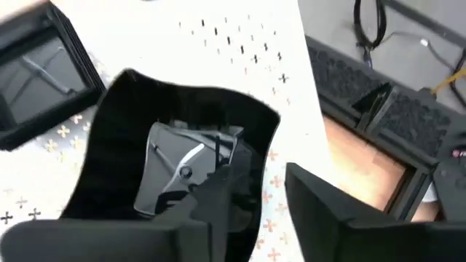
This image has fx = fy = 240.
1. aim check on the lobed plate seen at (182, 160), tolerance 3 cm
(A) Yes
(B) No
B
2. Forward gap along the approach axis between gripper tips and the lobed plate seen at (182, 160)?
(A) 2.5 cm
(B) 4.3 cm
A
